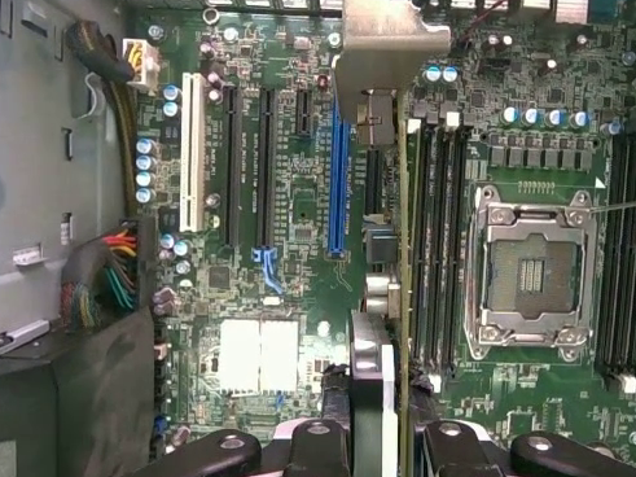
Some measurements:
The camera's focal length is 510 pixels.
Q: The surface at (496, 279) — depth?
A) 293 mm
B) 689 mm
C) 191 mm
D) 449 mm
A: A
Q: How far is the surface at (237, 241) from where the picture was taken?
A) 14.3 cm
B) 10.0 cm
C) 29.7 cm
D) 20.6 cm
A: C
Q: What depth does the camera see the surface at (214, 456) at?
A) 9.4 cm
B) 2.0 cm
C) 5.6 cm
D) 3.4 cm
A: A
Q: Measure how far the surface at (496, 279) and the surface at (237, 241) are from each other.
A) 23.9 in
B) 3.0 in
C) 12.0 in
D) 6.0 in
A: D
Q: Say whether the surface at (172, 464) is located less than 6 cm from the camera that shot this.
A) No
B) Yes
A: A
